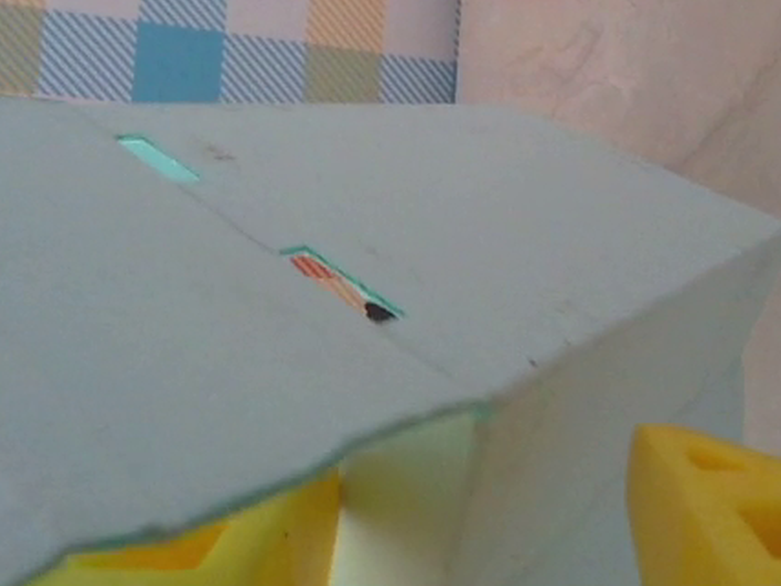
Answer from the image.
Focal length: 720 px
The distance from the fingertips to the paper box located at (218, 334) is 37 mm.
